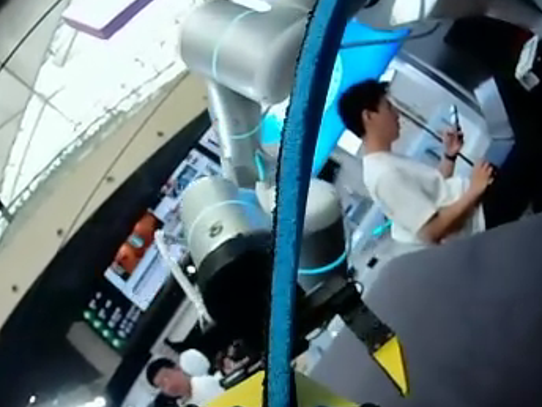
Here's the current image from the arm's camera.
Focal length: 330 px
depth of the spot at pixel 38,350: 458.0cm.
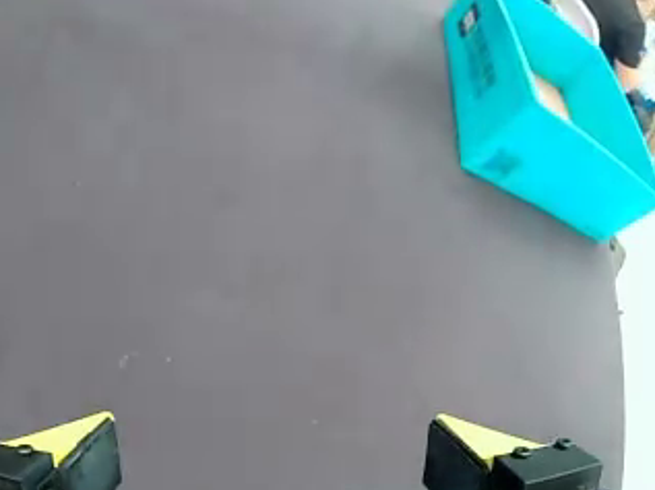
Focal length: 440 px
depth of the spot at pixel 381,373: 36.3cm.
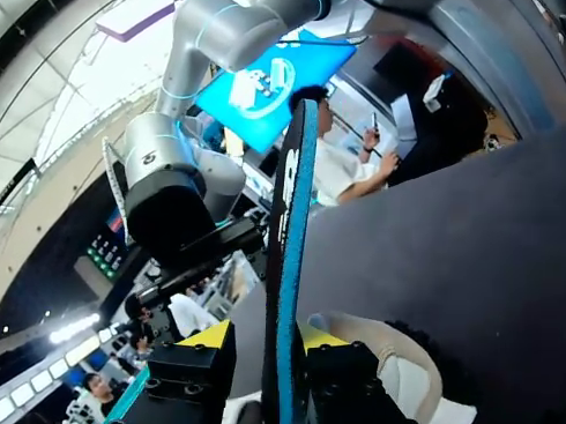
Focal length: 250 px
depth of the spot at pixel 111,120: 410.0cm.
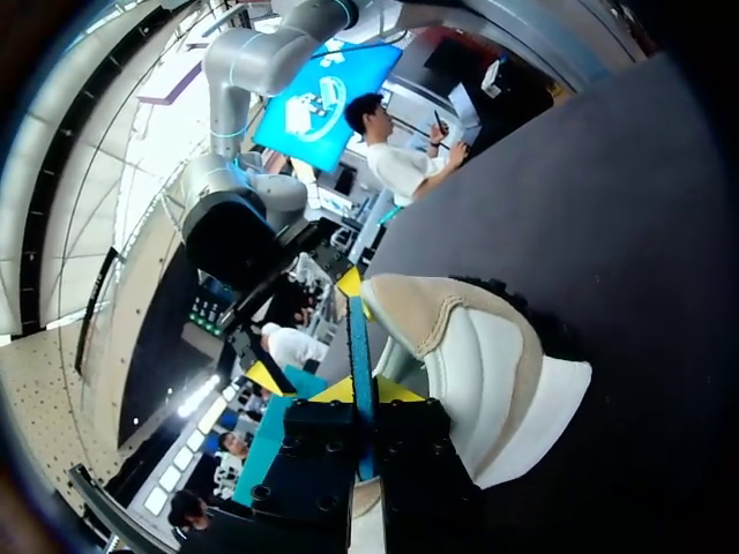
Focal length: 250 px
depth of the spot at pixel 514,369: 7.9cm.
